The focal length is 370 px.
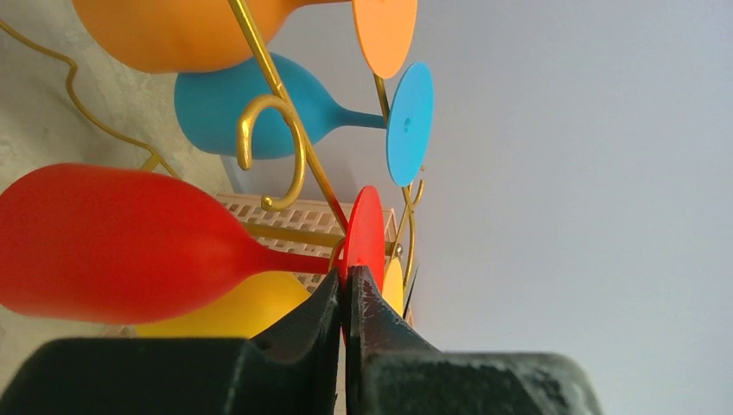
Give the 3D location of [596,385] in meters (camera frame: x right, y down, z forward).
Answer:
(0.397, 0.307, 0.648)

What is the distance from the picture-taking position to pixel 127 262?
15.2cm

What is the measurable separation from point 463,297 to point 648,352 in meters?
0.28

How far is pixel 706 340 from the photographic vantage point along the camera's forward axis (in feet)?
1.68

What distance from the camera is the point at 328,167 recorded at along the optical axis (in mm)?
528

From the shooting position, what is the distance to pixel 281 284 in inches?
10.00

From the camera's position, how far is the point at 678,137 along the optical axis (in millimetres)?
371

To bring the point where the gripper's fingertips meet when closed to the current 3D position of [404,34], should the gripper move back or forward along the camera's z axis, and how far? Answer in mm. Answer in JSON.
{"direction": "forward", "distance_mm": 52}

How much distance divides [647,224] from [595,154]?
0.378 ft

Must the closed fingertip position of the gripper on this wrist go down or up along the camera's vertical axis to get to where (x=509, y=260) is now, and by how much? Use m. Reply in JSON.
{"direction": "down", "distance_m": 0.046}

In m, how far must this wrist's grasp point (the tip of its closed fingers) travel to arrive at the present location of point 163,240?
0.08

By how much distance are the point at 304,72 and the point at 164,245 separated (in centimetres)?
16.2

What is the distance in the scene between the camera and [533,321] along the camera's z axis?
23.33 inches

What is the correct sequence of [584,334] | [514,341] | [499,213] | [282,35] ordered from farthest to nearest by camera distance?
[514,341]
[584,334]
[499,213]
[282,35]

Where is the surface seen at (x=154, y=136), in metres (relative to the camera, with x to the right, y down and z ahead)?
(-0.263, -0.091, 0.446)

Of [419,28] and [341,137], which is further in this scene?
[341,137]

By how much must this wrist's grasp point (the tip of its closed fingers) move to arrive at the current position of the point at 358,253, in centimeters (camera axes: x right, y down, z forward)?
(0.2, -0.7, 0.6)

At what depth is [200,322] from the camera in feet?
0.75

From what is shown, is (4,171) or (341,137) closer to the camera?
(4,171)

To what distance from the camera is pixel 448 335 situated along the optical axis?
68.7 cm

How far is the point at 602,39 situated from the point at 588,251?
0.859 feet

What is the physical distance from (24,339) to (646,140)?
24.97 inches

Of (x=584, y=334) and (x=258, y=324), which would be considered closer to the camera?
(x=258, y=324)

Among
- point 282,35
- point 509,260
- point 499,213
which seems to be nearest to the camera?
point 282,35

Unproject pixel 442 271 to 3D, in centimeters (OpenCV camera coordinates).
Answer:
(11.2, 9.4, 58.5)

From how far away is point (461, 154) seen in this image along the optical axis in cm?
45.1
